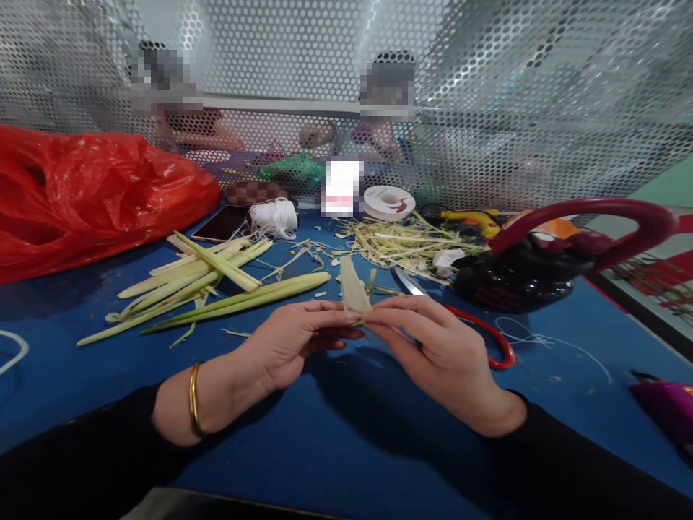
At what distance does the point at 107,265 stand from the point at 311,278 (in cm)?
34.1

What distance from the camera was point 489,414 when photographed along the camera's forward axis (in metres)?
0.186

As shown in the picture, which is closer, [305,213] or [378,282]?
[378,282]

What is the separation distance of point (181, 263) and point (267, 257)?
0.448ft

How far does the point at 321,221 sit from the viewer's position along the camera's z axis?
1.675 feet

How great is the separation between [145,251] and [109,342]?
0.695 ft

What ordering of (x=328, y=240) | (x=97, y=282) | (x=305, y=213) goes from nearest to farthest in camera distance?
1. (x=97, y=282)
2. (x=328, y=240)
3. (x=305, y=213)

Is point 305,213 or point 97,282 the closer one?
point 97,282

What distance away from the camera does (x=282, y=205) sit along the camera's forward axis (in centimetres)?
40.7

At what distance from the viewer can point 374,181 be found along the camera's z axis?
1.790 ft

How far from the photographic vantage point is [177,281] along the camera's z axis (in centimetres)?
27.3

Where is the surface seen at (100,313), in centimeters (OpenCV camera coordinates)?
(-31.8, 9.4, 23.6)

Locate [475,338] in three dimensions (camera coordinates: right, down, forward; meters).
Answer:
(0.093, 0.078, 0.188)

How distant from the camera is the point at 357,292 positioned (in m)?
0.230

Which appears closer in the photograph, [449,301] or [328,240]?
[449,301]

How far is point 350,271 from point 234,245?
9.57 inches

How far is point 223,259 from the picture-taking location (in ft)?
1.035

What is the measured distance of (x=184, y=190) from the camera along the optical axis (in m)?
0.347

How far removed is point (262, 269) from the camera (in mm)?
355

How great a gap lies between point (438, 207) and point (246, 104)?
48.7 cm

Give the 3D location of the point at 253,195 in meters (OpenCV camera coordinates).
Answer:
(-0.211, -0.196, 0.479)

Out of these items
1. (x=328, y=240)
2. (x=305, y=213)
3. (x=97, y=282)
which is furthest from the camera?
(x=305, y=213)

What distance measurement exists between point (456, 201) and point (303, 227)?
1.146 feet
